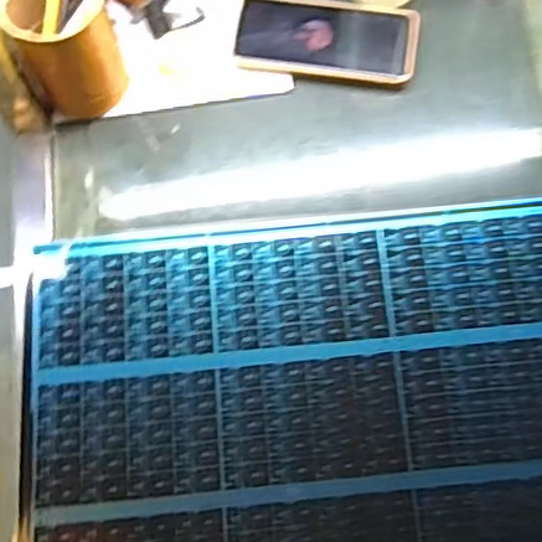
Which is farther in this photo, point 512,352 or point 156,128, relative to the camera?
point 156,128

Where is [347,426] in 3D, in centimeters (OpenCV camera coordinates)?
(6.0, 12.0, 56.0)

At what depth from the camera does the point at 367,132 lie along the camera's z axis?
2.162 ft

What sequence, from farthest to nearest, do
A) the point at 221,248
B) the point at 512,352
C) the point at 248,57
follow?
1. the point at 248,57
2. the point at 221,248
3. the point at 512,352

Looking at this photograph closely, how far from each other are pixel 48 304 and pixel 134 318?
0.07 m

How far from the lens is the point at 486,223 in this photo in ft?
2.02

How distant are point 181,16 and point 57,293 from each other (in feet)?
0.98

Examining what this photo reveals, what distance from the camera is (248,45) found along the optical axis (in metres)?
0.69

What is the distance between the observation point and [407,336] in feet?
1.91

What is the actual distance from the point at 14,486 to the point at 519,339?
1.340 ft

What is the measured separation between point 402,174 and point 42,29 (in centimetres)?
32.3

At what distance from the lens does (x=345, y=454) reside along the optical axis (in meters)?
0.55

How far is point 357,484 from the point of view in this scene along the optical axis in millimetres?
540

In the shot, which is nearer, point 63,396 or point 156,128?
point 63,396

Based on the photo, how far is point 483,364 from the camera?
0.57 meters

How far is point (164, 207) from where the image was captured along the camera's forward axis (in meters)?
0.65

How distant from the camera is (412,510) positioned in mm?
528

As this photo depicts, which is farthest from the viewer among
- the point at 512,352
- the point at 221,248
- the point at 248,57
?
the point at 248,57

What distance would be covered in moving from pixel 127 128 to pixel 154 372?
23.6cm

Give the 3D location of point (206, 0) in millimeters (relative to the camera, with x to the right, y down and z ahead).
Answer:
(-59, -254, 725)

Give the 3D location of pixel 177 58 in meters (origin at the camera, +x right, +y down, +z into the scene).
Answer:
(-0.083, -0.193, 0.704)

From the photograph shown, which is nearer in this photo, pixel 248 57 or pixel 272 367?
pixel 272 367

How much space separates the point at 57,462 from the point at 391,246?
315 mm
